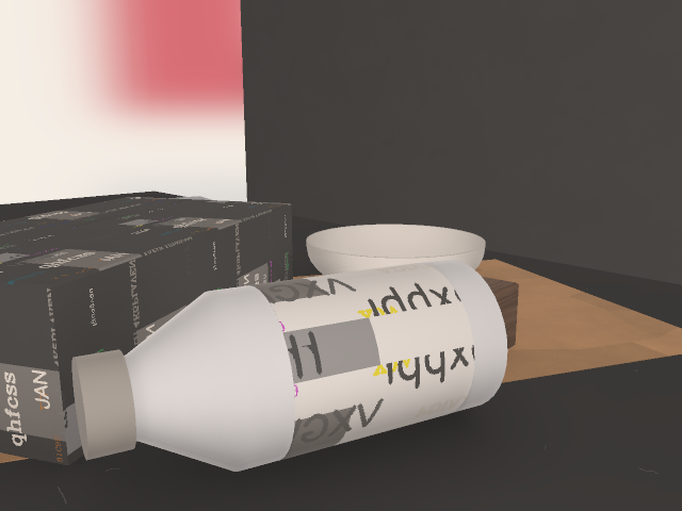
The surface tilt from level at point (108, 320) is 90 deg.
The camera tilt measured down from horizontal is 12 deg.
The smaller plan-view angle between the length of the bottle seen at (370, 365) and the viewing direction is 62 deg.
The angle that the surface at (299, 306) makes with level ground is 29 deg.
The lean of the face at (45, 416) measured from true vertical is 0 deg.
